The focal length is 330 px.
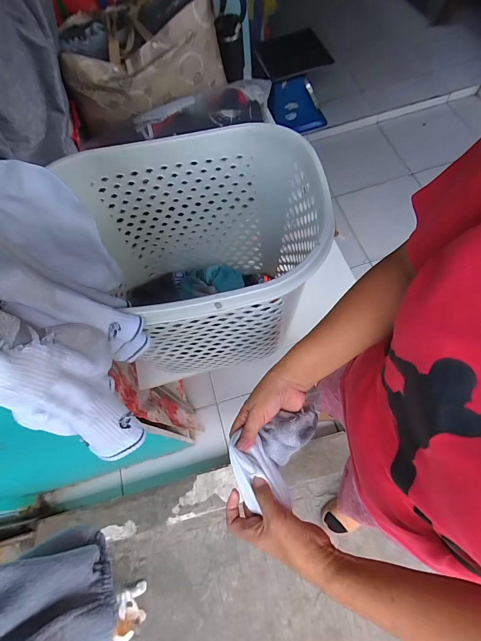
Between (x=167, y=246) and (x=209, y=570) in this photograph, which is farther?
(x=209, y=570)

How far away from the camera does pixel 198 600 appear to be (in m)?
1.029

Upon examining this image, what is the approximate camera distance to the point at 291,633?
96.7 cm

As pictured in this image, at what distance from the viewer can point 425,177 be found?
161.4 centimetres

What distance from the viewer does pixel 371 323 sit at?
375 mm

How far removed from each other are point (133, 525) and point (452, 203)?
120.8 cm

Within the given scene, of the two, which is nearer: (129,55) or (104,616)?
(104,616)

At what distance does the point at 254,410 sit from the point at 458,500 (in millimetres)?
227

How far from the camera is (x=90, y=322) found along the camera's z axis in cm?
36.6

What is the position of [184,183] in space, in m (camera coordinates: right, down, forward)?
(-0.103, -0.254, 0.603)

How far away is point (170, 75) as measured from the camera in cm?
90.6

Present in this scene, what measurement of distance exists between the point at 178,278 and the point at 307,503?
85.3 centimetres

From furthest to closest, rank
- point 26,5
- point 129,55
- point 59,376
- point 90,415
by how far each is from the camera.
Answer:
point 129,55 → point 26,5 → point 90,415 → point 59,376

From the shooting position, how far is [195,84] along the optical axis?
3.141ft

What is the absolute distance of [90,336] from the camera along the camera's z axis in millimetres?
364

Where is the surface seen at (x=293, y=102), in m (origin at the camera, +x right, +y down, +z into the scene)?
(0.265, -1.090, 1.632)

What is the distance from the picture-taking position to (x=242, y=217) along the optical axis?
0.692 m

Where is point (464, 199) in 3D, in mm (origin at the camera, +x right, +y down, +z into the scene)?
(163, -88, 237)

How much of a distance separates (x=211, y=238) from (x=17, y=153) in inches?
18.68

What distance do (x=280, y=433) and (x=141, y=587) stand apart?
39.67 inches

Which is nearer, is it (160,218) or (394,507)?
(394,507)

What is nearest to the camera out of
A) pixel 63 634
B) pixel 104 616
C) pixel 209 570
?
pixel 63 634

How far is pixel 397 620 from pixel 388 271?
0.331 meters
